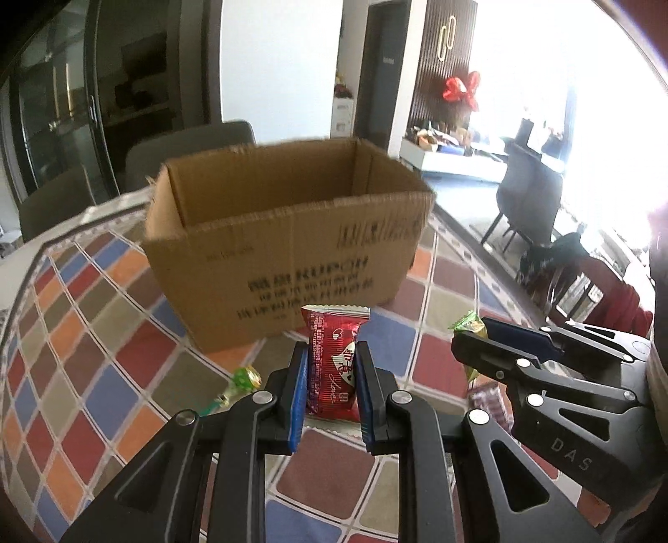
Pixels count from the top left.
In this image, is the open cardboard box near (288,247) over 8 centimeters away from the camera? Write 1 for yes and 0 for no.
1
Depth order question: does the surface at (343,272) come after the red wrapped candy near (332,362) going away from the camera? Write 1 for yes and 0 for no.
1
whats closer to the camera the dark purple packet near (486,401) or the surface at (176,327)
It looks like the dark purple packet near (486,401) is nearer.
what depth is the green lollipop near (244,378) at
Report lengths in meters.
It's 0.204 meters away.
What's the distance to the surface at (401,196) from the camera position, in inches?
Estimated at 7.1 inches.
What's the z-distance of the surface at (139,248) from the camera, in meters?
About 0.339 meters from the camera.
